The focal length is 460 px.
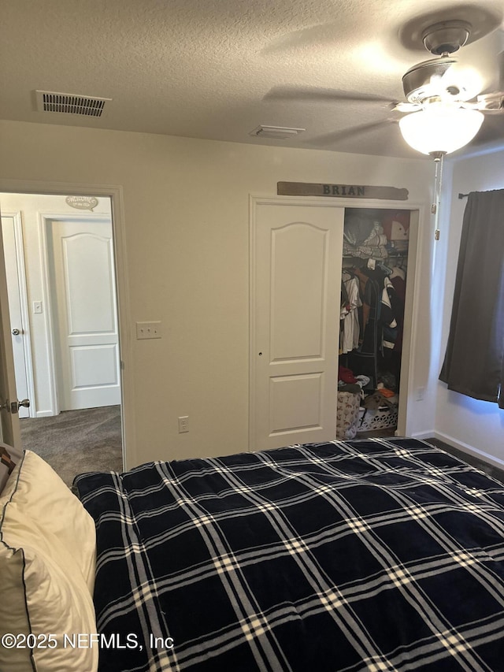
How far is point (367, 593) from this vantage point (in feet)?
4.21

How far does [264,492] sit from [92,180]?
2155mm

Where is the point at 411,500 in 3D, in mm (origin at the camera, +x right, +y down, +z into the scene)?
(564, 582, 1629)

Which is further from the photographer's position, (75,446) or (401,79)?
(75,446)

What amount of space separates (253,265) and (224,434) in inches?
49.8

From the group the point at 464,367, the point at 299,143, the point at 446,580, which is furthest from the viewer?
the point at 464,367

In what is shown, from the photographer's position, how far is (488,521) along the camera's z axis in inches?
61.8

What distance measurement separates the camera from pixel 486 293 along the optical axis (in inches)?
138

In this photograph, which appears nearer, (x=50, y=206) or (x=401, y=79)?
(x=401, y=79)

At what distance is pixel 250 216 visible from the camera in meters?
3.26

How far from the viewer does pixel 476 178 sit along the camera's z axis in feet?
11.9

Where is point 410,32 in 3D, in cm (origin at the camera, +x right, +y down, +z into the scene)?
(56, -107, 162)

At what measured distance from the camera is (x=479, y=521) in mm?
1564

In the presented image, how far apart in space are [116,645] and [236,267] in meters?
2.50

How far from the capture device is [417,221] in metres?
3.80

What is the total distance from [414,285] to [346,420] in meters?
1.29

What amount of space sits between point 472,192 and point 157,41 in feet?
9.18

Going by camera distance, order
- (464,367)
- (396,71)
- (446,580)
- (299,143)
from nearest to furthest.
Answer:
(446,580), (396,71), (299,143), (464,367)

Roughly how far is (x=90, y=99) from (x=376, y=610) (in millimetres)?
2465

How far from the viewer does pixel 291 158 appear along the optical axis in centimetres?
330

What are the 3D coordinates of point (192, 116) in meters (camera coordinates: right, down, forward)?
(-0.33, -1.22, 2.55)

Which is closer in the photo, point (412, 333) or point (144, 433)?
point (144, 433)

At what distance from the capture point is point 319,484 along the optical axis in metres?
1.75
